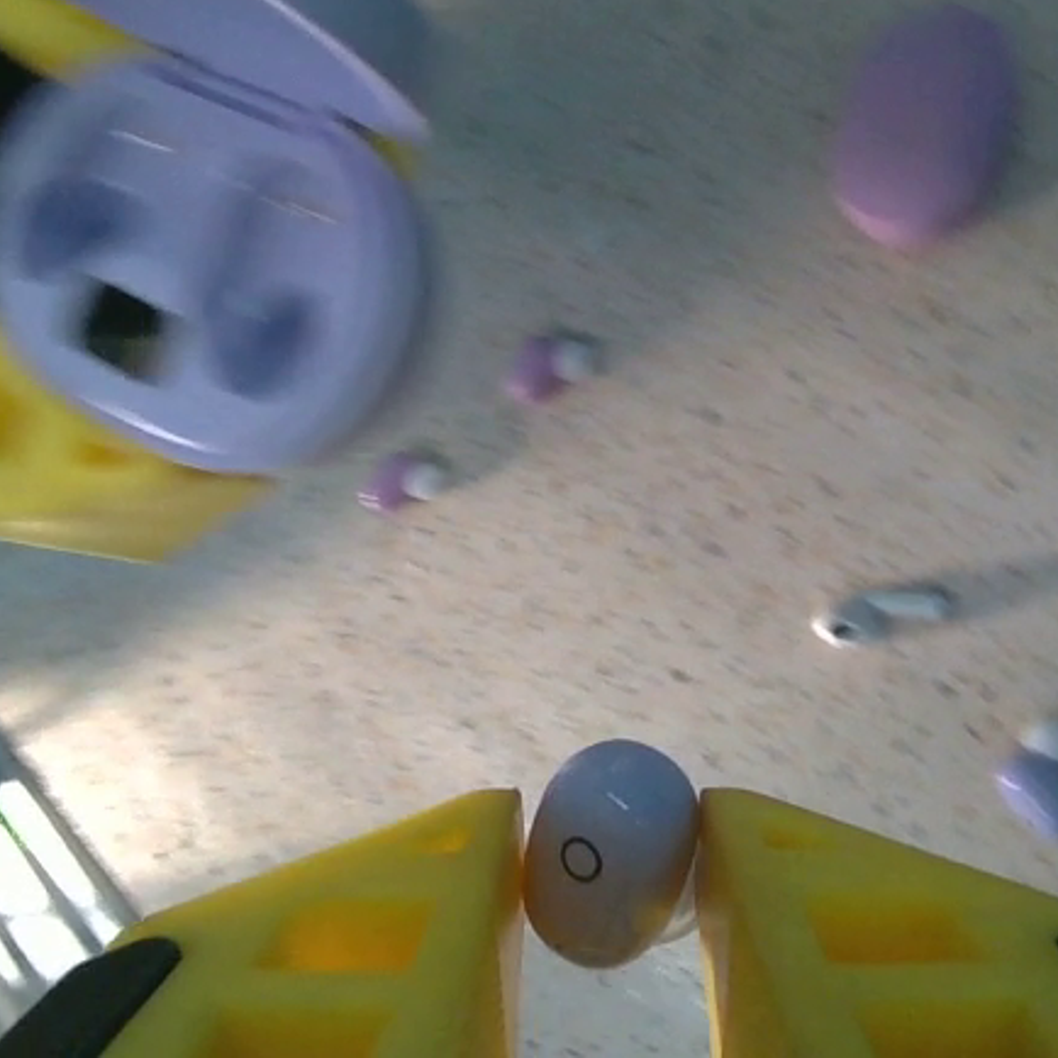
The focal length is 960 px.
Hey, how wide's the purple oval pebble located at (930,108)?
4.0cm.
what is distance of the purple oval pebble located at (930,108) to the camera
23.9cm.
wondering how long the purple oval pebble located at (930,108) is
6.1cm.
